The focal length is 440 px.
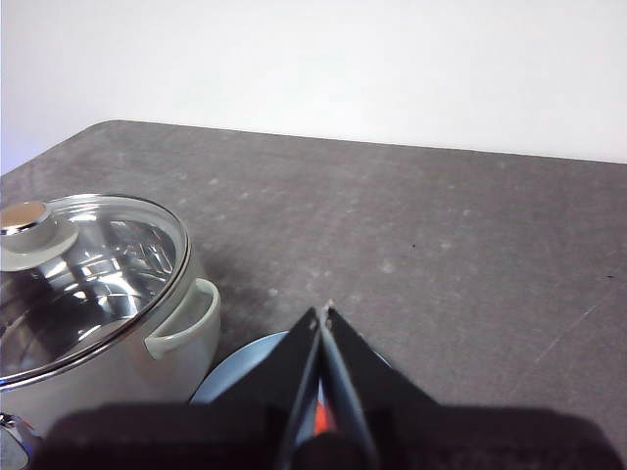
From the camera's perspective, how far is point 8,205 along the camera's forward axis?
73.9cm

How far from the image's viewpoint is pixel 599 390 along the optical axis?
39.4cm

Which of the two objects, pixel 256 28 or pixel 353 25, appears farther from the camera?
pixel 256 28

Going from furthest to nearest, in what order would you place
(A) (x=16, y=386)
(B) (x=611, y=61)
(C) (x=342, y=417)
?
(B) (x=611, y=61) > (A) (x=16, y=386) > (C) (x=342, y=417)

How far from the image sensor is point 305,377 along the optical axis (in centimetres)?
9.1

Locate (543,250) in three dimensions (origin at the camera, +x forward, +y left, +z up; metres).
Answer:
(0.542, -0.271, -0.020)

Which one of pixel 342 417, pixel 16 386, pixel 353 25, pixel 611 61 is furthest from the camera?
pixel 353 25

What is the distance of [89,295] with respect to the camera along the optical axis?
0.474 m

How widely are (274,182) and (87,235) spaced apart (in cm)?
32.8

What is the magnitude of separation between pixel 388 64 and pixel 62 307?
0.582m

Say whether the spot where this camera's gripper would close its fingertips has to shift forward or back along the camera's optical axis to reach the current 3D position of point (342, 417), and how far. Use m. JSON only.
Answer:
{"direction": "back", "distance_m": 0.042}

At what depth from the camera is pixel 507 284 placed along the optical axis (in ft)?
1.651

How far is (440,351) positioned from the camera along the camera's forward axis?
1.449 feet

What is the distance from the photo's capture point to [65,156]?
2.855 feet

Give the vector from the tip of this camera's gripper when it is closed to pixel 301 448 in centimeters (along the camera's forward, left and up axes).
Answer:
(-4.5, 0.4, -1.7)

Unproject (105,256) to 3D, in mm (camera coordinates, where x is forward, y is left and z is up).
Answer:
(468, 228, -24)

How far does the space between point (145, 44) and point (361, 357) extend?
0.926 metres

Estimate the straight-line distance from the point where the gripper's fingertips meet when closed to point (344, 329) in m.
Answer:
0.022

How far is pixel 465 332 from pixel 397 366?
84 millimetres

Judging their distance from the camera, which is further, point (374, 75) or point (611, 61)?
point (374, 75)

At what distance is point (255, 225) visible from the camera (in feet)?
2.084

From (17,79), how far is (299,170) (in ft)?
2.482

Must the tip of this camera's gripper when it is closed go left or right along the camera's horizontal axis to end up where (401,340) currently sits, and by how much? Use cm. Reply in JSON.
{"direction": "right", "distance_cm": 8.2}

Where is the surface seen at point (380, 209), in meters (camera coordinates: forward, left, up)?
(0.641, -0.086, 0.036)

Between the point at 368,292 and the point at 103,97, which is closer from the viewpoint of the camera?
the point at 368,292

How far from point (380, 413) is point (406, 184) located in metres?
0.643

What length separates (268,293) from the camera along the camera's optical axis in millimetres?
524
